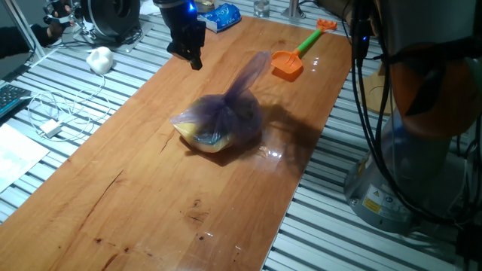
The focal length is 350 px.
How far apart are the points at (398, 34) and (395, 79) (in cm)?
6.5
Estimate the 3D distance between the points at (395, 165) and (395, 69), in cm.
23.0
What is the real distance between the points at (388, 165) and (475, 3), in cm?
32.2
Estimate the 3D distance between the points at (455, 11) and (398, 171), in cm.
31.5
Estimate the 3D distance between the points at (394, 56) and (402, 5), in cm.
7.0
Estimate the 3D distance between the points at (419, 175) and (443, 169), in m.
0.05
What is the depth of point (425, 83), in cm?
48.2
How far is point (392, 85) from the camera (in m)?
0.52
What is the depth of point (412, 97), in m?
0.50
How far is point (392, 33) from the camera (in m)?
0.50
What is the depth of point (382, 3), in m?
0.50
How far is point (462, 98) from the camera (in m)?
0.47
